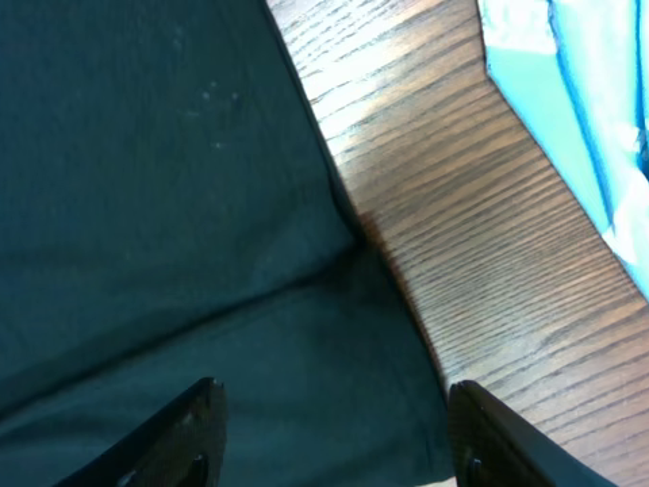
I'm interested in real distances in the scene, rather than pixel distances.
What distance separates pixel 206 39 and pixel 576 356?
0.23 metres

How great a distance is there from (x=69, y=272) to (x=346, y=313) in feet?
0.49

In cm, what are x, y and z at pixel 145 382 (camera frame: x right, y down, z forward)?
(-10.2, 7.9, 25.1)

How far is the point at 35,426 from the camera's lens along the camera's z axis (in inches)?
10.64

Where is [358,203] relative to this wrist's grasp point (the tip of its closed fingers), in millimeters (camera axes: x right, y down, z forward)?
(14, -53, 111)

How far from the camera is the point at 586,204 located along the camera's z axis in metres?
0.19

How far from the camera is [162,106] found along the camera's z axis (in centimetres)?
20.4

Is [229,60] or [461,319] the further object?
[461,319]

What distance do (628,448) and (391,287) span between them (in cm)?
15.4

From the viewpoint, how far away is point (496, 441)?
2.68 inches

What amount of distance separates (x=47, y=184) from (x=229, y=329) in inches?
4.61

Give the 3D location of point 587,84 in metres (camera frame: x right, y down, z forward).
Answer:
(0.103, -0.062, 0.168)

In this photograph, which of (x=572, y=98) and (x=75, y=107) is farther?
(x=75, y=107)

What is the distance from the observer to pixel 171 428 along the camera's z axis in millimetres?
69

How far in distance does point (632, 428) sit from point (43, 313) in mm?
322

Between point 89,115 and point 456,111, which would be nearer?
point 456,111

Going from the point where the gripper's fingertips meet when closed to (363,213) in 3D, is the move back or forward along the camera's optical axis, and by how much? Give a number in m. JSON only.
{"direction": "forward", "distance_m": 0.112}

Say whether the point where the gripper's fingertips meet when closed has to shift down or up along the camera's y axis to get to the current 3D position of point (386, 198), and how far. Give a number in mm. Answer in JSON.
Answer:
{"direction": "up", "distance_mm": 56}

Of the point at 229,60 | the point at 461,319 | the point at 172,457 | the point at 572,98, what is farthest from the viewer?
the point at 461,319

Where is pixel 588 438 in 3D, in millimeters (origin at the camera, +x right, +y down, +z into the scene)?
(140, 103, 227)

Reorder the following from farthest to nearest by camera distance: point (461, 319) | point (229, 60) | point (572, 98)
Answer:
1. point (461, 319)
2. point (229, 60)
3. point (572, 98)

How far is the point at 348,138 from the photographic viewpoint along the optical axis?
0.20m

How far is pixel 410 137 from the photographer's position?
0.19 metres

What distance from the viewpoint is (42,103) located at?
0.21 m

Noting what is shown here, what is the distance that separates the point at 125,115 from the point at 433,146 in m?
0.14

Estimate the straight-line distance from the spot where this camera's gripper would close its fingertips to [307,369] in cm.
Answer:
14.5

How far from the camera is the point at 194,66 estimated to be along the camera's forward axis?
197mm
